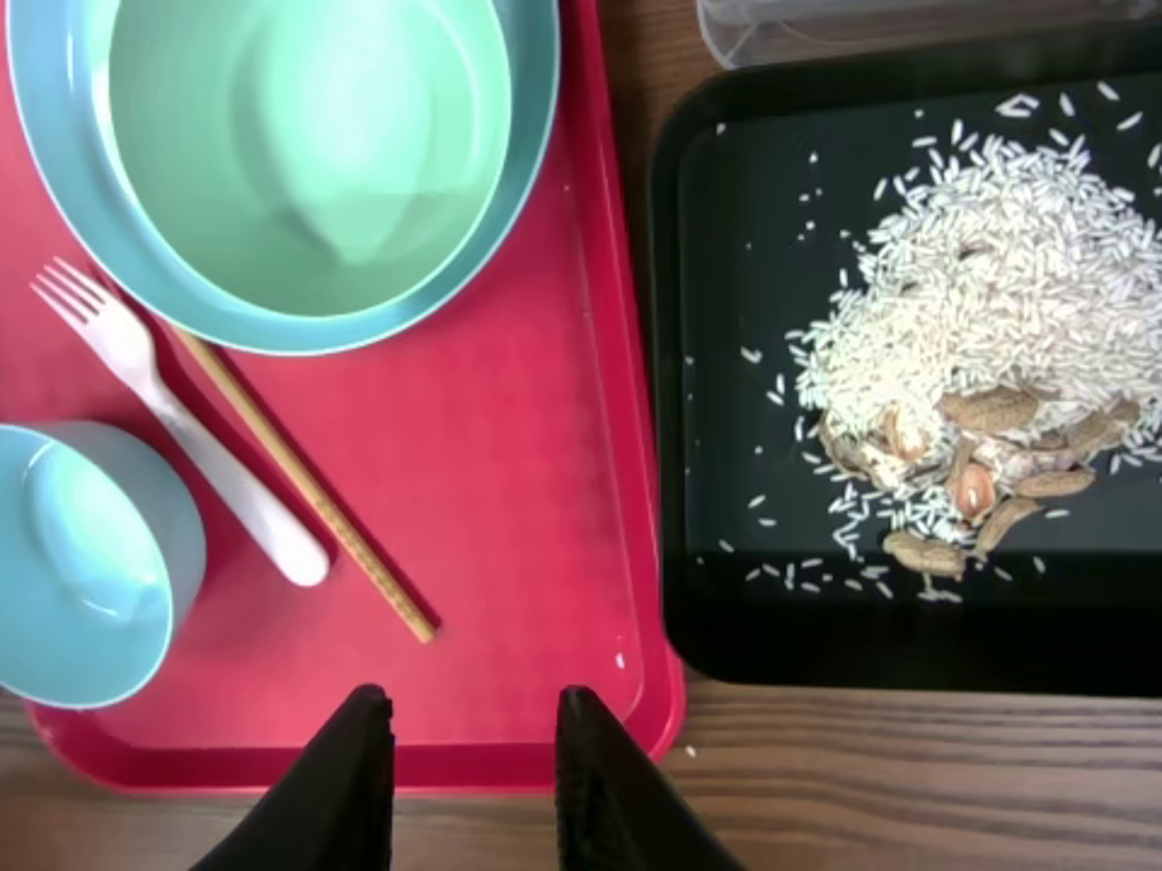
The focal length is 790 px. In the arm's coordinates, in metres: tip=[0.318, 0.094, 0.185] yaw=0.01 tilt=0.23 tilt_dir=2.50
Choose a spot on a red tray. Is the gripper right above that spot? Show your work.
Red tray: pixel (528, 436)
Going straight down, the gripper lands at: (575, 378)
Gap right in the picture: about -0.016 m
Gap up in the picture: about -0.023 m
Picture right, in the arm's axes = (cos(yaw), sin(yaw)) = (cos(0.01), sin(0.01)) = (1.000, 0.010)
Picture up, in the arm's axes = (-sin(yaw), cos(yaw)) = (-0.010, 1.000)
Move = gap right * picture right + gap up * picture up = -0.016 * (1.000, 0.010) + (-0.023) * (-0.010, 1.000) = (-0.016, -0.023) m
Target = tip + move = (0.318, 0.094) + (-0.016, -0.023) = (0.302, 0.071) m
Distance to move = sqrt((-0.016)^2 + (-0.023)^2) = 0.028 m
Lined up (within 0.02 m)? 0.028 >= 0.02, so no
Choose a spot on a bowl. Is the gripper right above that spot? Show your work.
Bowl: pixel (44, 557)
Going straight down, the gripper lands at: (575, 378)
Gap right in the picture: about -0.232 m
Gap up in the picture: about -0.093 m
Picture right, in the arm's axes = (cos(yaw), sin(yaw)) = (cos(0.01), sin(0.01)) = (1.000, 0.010)
Picture up, in the arm's axes = (-sin(yaw), cos(yaw)) = (-0.010, 1.000)
Move = gap right * picture right + gap up * picture up = -0.232 * (1.000, 0.010) + (-0.093) * (-0.010, 1.000) = (-0.231, -0.095) m
Target = tip + move = (0.318, 0.094) + (-0.231, -0.095) = (0.087, -0.001) m
Distance to move = sqrt((-0.231)^2 + (-0.095)^2) = 0.250 m
Lined up (within 0.02 m)? 0.250 >= 0.02, so no
